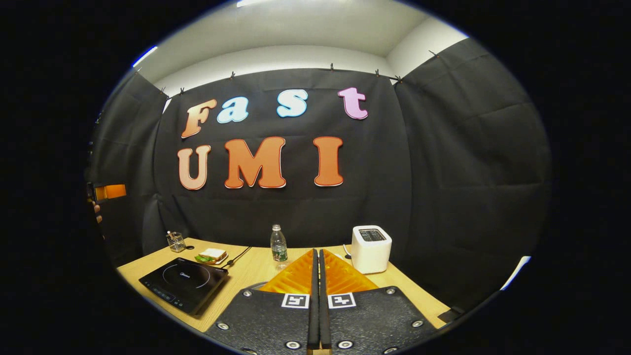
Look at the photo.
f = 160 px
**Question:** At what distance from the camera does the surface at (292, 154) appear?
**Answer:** Around 84cm.

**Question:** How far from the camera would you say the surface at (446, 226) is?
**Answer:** Around 58cm.

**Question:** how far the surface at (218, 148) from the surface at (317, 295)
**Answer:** Around 98cm.

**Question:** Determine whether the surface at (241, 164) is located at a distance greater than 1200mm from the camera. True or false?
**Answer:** False.

